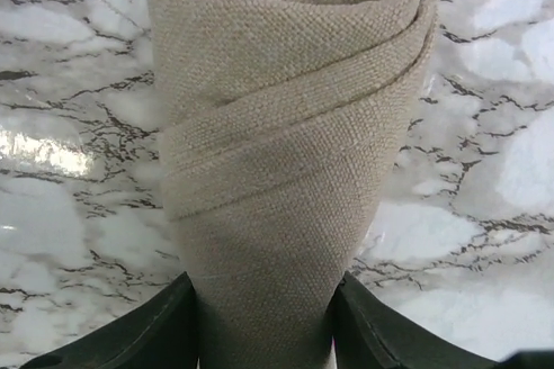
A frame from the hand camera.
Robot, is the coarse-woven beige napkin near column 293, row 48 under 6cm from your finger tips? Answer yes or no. No.
